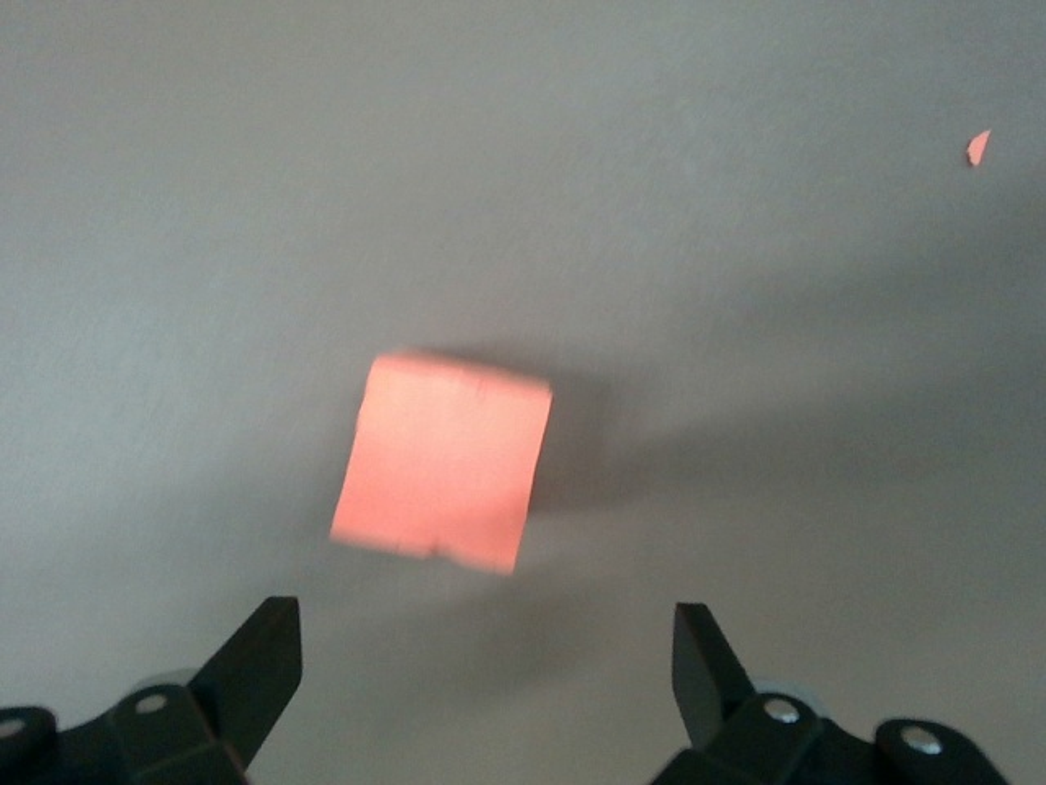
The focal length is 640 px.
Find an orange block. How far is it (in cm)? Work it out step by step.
Position in the image: (440, 462)
Endpoints: (353, 441), (534, 481)
Apparent size = sqrt((534 - 353)**2 + (481 - 441)**2) = 185 px
Real size ~ 5.9 cm
Distance from the camera = focal length * real size / apparent size = 640 * 5.9 / 185 = 20.4 cm
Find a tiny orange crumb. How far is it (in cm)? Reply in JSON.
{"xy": [978, 148], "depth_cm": 24.9}
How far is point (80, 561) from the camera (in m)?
0.268
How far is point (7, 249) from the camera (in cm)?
25.4
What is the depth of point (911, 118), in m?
0.248
